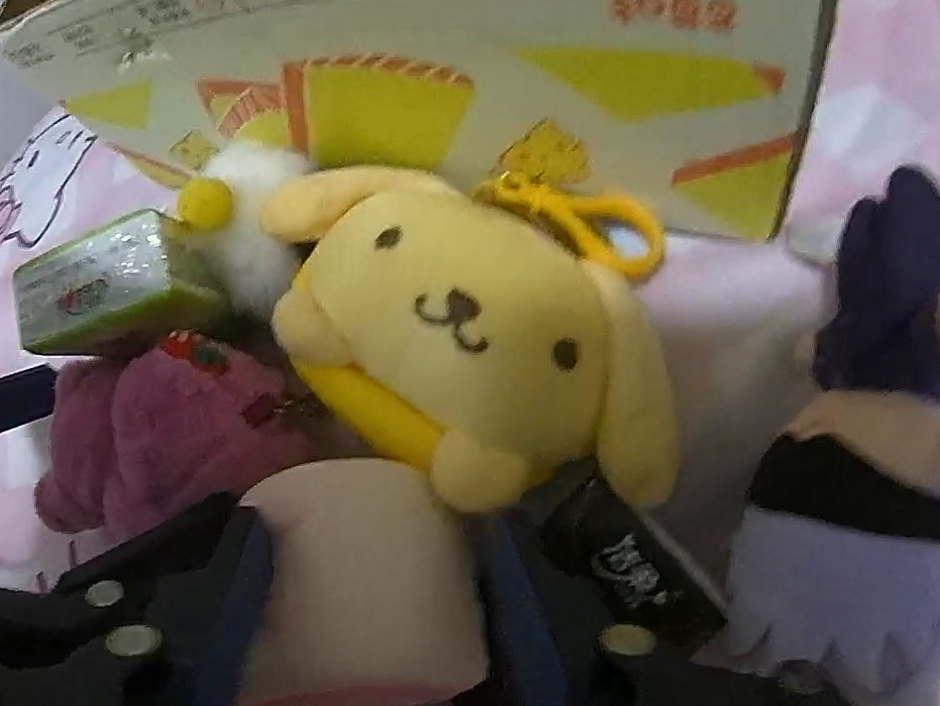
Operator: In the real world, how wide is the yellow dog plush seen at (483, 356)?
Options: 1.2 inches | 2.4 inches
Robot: 2.4 inches
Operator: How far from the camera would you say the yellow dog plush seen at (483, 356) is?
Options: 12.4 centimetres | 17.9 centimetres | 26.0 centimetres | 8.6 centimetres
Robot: 12.4 centimetres
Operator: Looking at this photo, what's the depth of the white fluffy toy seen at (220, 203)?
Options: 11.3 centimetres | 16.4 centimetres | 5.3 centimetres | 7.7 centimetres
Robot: 16.4 centimetres
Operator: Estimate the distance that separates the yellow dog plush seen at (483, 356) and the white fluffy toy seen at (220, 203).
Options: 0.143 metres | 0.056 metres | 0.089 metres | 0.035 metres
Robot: 0.089 metres
